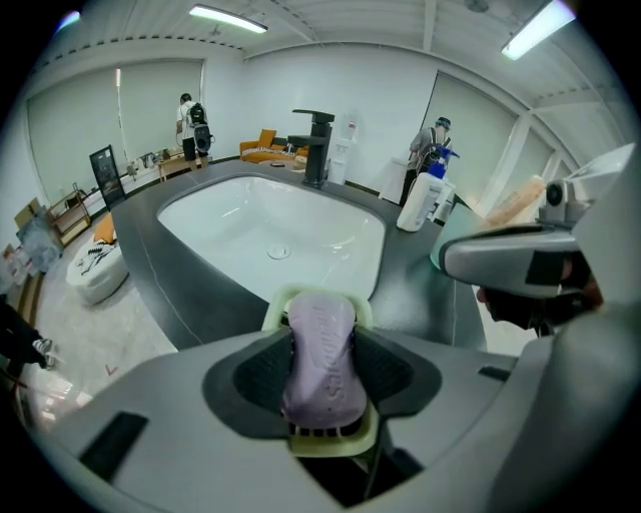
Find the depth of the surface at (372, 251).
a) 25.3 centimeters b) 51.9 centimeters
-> a)
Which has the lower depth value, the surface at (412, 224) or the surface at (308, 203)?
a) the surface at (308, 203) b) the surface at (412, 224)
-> b)
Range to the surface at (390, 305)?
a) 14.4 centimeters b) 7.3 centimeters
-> a)
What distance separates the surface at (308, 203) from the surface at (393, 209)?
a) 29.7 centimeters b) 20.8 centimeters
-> b)
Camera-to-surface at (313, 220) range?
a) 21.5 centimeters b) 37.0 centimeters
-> b)
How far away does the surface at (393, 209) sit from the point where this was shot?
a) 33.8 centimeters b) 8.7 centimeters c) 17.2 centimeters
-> a)
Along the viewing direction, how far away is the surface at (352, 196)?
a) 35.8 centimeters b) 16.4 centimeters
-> a)
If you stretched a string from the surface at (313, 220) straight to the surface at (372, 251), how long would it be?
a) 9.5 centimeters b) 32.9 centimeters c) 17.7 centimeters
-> c)
